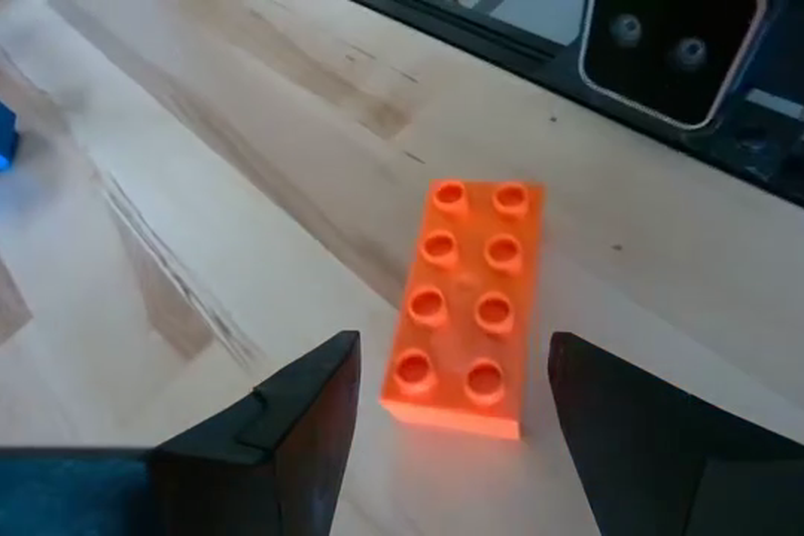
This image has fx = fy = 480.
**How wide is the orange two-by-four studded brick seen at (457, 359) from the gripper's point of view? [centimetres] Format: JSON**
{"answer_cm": 3.0}

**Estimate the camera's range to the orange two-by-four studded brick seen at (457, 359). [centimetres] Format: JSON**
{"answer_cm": 11.0}

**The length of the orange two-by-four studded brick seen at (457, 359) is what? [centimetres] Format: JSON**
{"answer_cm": 6.5}

